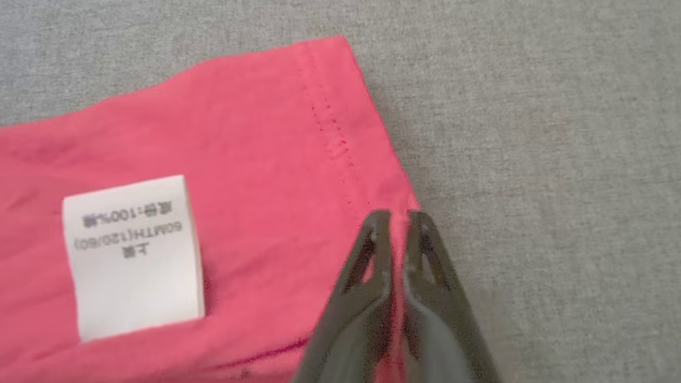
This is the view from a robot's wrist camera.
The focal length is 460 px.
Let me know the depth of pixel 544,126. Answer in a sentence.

I'd estimate 14.9 centimetres.

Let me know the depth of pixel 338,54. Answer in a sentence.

I'd estimate 13.9 centimetres.

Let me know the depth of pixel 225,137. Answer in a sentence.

I'd estimate 13.6 centimetres.

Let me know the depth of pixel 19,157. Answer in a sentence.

I'd estimate 14.7 centimetres.

